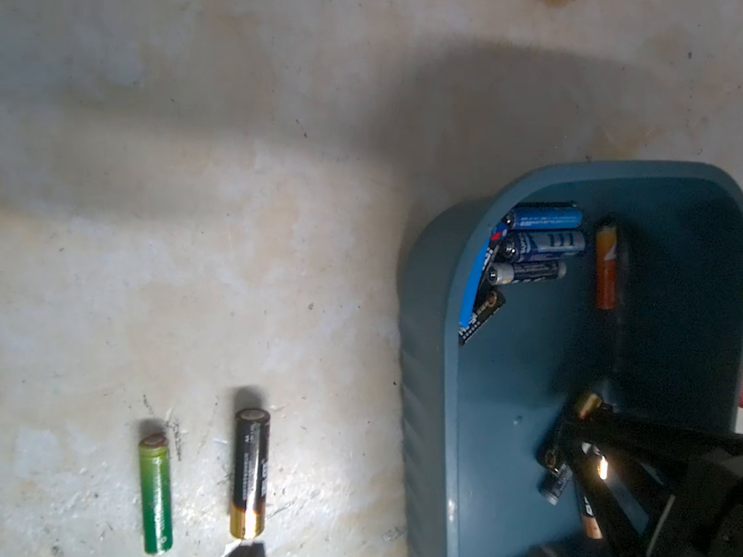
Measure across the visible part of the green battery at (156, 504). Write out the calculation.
Actual size ~ 4.4 cm
Edge pixels: (152, 435), (159, 552)
Size in pixels = sqrt((159 - 152)**2 + (552 - 435)**2) = 117 px
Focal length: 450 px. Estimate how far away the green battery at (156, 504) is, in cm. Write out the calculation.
Depth = focal length * actual size / size in pixels = 450 * 4.4 / 117 = 16.9 cm
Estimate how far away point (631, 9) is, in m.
0.228
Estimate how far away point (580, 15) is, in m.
0.216
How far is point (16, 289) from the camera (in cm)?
14.7
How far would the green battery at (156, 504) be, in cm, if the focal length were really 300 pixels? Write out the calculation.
Depth = focal length * actual size / size in pixels = 300 * 4.4 / 117 = 11.3 cm
